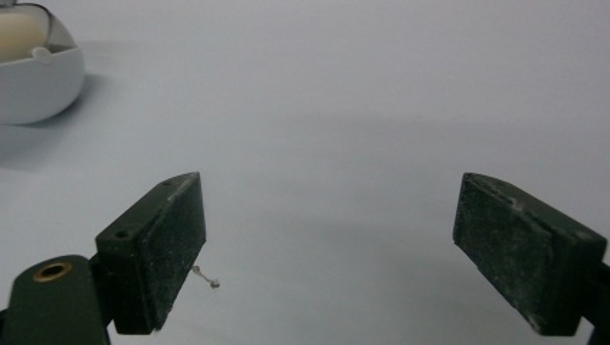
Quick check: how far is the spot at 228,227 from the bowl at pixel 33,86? The distance is about 15.5 centimeters.
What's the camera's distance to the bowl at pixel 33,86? 18.8 centimeters or so.
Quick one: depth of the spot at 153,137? About 19.6 centimeters from the camera.
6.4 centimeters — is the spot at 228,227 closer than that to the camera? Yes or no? no
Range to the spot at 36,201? Roughly 18.8 centimeters.
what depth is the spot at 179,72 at About 22.9 centimeters.
